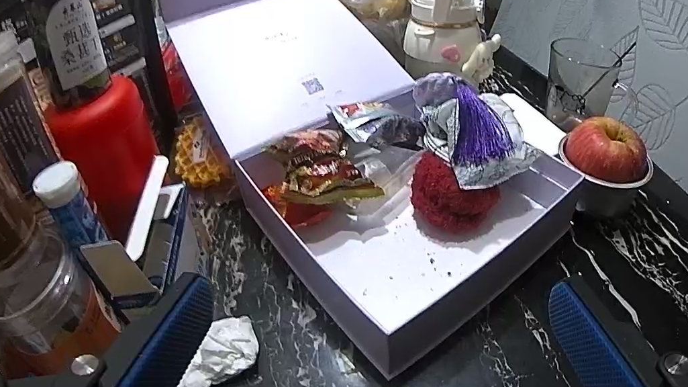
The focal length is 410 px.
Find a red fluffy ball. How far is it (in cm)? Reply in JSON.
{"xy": [450, 203], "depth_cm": 33.1}
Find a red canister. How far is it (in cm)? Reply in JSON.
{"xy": [101, 140], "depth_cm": 26.6}
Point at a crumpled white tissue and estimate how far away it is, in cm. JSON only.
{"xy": [221, 354], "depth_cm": 24.4}
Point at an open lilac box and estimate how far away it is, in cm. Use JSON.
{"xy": [372, 260], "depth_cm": 33.1}
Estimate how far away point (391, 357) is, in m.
0.232
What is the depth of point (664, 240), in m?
0.325
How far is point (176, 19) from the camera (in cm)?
44.2
